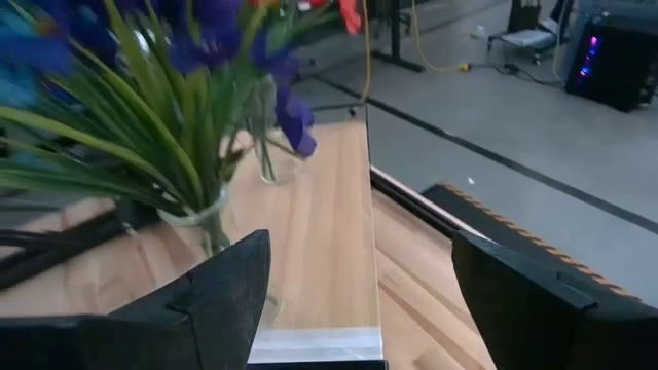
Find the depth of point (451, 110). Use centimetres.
246.4 centimetres
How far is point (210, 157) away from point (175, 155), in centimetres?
2.1 centimetres
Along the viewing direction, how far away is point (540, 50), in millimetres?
2898 millimetres
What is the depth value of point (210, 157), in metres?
0.193 metres
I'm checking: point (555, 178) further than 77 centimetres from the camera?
yes
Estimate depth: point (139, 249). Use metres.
0.597 metres
